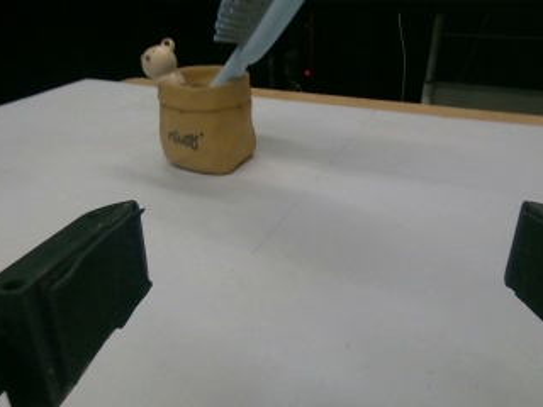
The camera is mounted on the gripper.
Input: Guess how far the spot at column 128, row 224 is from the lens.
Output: 3.2in
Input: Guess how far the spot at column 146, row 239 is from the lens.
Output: 9.9in
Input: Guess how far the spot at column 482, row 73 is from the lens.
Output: 58.5in
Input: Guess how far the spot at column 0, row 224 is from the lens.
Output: 11.2in
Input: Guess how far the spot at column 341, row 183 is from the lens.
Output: 11.7in
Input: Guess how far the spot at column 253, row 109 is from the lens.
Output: 18.5in
